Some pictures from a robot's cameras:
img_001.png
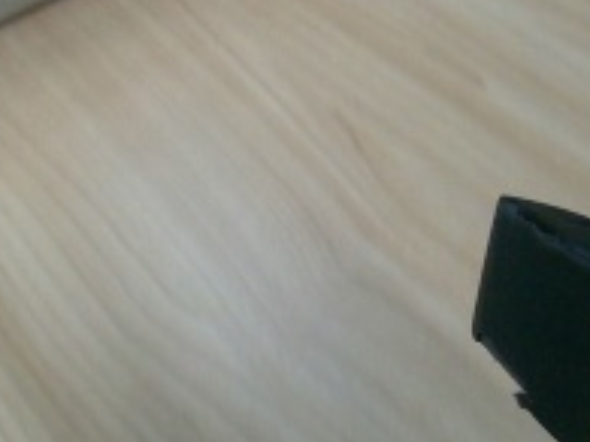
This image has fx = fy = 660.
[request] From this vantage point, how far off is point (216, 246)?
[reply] About 0.219 meters
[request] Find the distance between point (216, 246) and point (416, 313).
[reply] About 0.066 meters
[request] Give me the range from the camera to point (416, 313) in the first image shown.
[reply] About 0.218 meters
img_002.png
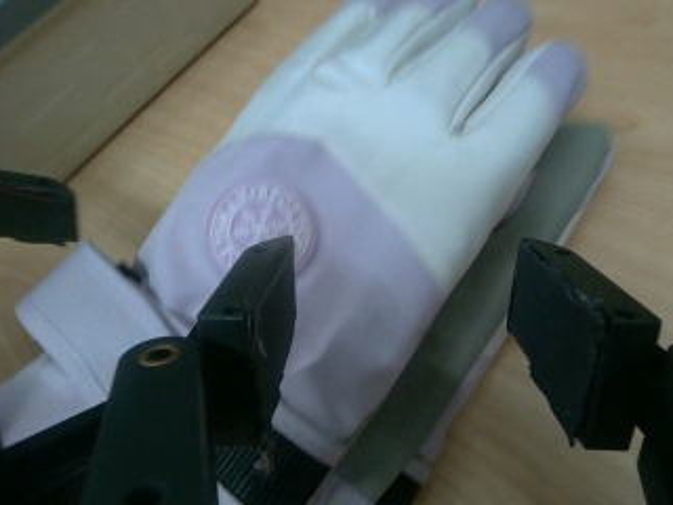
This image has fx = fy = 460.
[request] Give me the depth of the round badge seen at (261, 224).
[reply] About 0.125 meters
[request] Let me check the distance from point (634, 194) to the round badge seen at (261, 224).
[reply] About 0.142 meters
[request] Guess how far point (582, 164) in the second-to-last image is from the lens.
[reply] About 0.263 meters
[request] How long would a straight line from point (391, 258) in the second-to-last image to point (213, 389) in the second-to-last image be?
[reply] About 0.074 meters
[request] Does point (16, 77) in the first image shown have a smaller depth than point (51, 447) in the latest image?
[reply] No
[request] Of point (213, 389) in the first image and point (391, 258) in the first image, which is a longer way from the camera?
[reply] Point (391, 258) in the first image
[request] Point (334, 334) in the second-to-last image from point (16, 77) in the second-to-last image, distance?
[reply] About 0.158 meters
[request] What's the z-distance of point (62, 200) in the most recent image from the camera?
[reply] About 0.166 meters
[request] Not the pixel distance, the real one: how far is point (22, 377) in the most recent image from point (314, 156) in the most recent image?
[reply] About 0.100 meters
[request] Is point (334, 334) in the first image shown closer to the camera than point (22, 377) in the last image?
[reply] No
